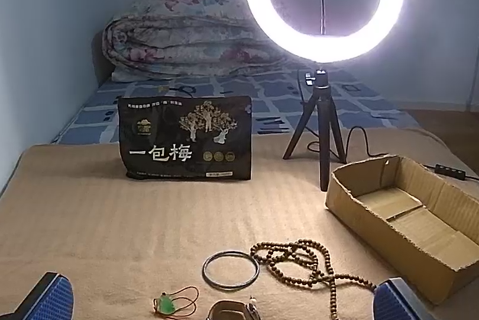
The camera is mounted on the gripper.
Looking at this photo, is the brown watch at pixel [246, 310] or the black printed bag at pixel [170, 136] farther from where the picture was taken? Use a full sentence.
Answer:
Between the black printed bag at pixel [170, 136] and the brown watch at pixel [246, 310], the one that lies farther from the camera is the black printed bag.
